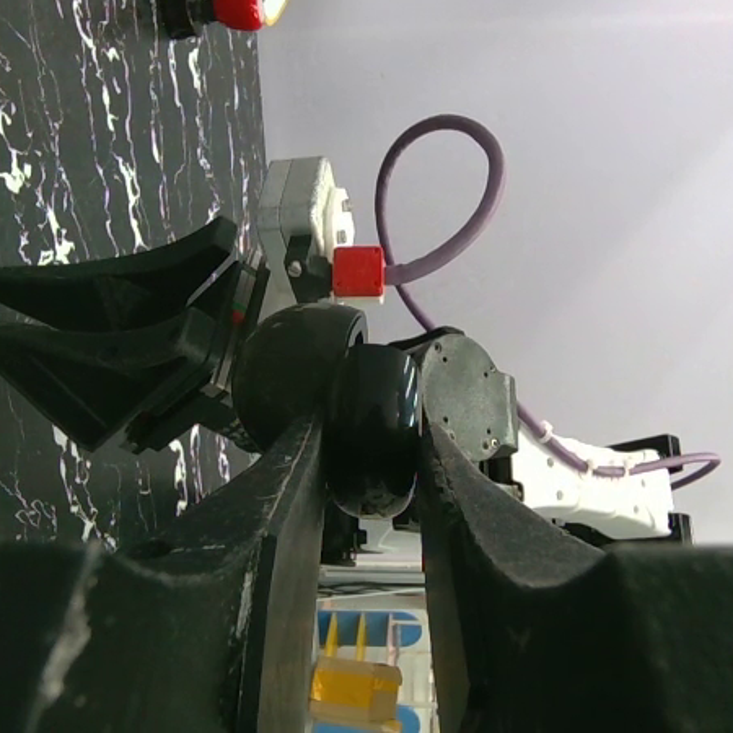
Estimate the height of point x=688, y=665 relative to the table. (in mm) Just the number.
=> 225
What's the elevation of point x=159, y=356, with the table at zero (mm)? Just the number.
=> 107
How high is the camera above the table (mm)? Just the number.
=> 213
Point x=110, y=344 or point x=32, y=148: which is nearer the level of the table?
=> point x=32, y=148
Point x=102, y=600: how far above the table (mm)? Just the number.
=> 195
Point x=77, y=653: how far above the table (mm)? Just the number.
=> 194
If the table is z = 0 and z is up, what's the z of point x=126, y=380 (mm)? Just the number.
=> 79
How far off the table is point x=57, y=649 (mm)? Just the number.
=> 194
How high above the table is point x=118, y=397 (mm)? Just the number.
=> 73
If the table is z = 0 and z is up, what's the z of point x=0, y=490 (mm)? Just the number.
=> 0
